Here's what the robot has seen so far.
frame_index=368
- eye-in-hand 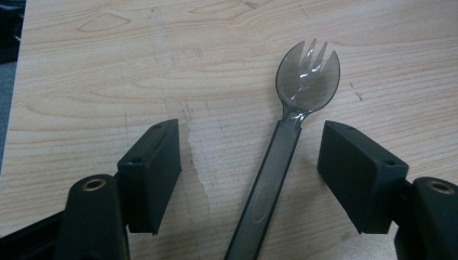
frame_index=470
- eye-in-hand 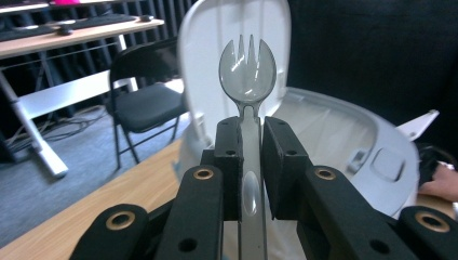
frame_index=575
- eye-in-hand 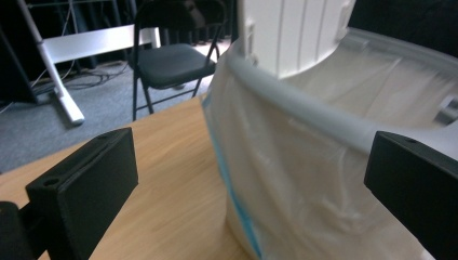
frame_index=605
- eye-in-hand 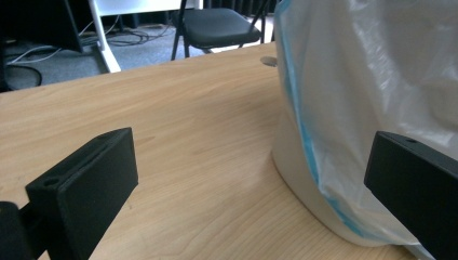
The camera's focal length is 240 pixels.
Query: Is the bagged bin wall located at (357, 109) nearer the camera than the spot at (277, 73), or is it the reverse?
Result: the bagged bin wall located at (357, 109)
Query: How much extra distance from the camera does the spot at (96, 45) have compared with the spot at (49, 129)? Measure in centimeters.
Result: 143.4 cm
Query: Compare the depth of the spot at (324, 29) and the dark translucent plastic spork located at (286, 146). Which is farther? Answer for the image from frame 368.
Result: the spot at (324, 29)
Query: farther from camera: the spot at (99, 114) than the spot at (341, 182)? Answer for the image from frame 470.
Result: yep
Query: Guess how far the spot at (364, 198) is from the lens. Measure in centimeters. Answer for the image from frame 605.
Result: 18.9 cm
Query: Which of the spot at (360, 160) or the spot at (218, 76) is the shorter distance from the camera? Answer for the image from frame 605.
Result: the spot at (360, 160)
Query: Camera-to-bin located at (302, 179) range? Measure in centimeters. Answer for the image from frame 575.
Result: 15.7 cm
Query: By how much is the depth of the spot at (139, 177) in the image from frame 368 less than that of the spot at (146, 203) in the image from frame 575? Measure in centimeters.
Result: 29.6 cm
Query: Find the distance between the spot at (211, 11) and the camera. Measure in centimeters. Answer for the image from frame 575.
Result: 100.9 cm
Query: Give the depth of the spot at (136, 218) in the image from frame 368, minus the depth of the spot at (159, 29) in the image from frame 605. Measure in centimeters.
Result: -199.6 cm
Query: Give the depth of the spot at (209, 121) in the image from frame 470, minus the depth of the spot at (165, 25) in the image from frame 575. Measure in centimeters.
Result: -68.5 cm
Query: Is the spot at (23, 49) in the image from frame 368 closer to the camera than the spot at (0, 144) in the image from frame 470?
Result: yep
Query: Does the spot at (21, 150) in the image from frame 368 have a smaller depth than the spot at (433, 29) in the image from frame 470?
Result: yep
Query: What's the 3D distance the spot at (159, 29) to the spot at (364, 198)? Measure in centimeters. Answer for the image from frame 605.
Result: 221.9 cm
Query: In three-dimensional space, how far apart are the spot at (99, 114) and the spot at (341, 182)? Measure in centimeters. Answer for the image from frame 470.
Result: 228.9 cm
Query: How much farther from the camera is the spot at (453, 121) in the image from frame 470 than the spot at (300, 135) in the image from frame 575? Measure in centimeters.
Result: 90.5 cm
